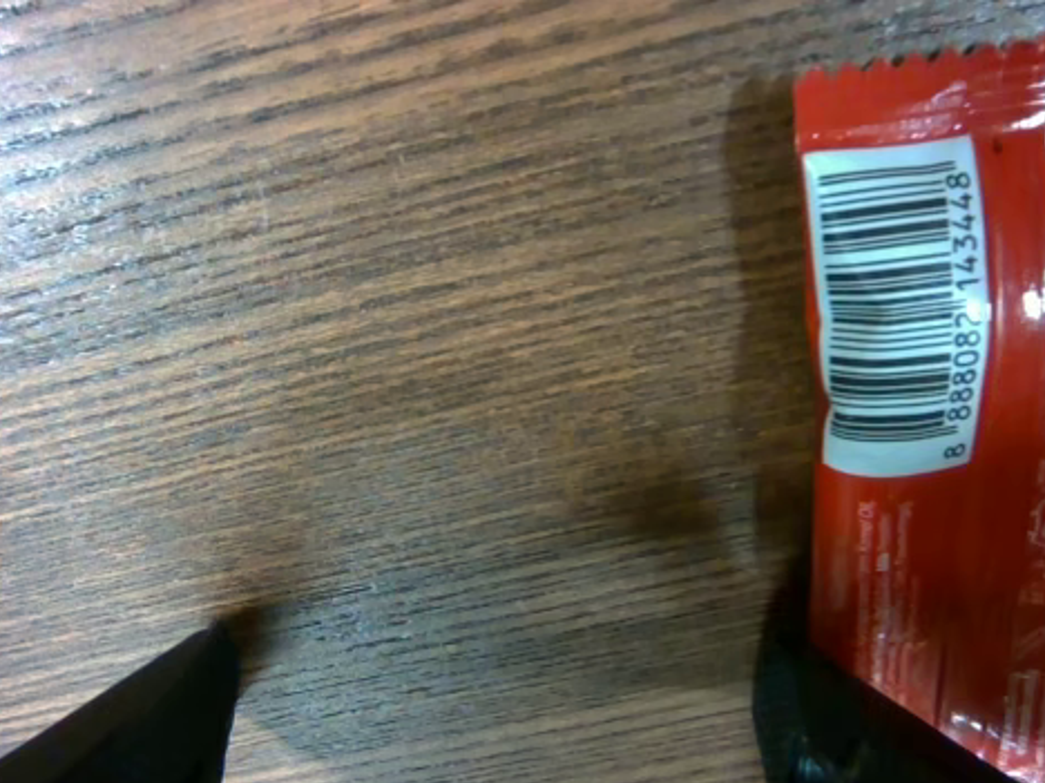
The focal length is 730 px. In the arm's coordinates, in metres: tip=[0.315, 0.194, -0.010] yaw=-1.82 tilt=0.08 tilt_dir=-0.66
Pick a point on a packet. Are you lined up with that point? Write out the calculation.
Packet: at (945, 137)
Where the gripper would land: (493, 652)
Offset right in the picture ≈ 0.041 m
Offset up in the picture ≈ 0.066 m
Picture right, in the arm's axes = (cos(yaw), sin(yaw)) = (cos(-1.82), sin(-1.82)) = (-0.247, -0.969)
Picture up, in the arm's axes = (-sin(yaw), cos(yaw)) = (0.969, -0.247)
Move = offset right * picture right + offset up * picture up = 0.041 * (-0.247, -0.969) + 0.066 * (0.969, -0.247) = (0.054, -0.056) m
Target = tip + move = (0.315, 0.194) + (0.054, -0.056) = (0.369, 0.138) m
Distance to move = sqrt(0.054^2 + (-0.056)^2) = 0.078 m
Lined up (within 0.02 m)? 0.078 >= 0.02, so no
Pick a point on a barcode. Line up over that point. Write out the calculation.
Barcode: at (896, 201)
Where the gripper would land: (493, 652)
Offset right in the picture ≈ 0.037 m
Offset up in the picture ≈ 0.060 m
Picture right, in the arm's axes = (cos(yaw), sin(yaw)) = (cos(-1.82), sin(-1.82)) = (-0.247, -0.969)
Picture up, in the arm's axes = (-sin(yaw), cos(yaw)) = (0.969, -0.247)
Move = offset right * picture right + offset up * picture up = 0.037 * (-0.247, -0.969) + 0.060 * (0.969, -0.247) = (0.049, -0.051) m
Target = tip + move = (0.315, 0.194) + (0.049, -0.051) = (0.364, 0.143) m
Distance to move = sqrt(0.049^2 + (-0.051)^2) = 0.071 m
Already lined up (within 0.02 m)? 0.071 >= 0.02, so no
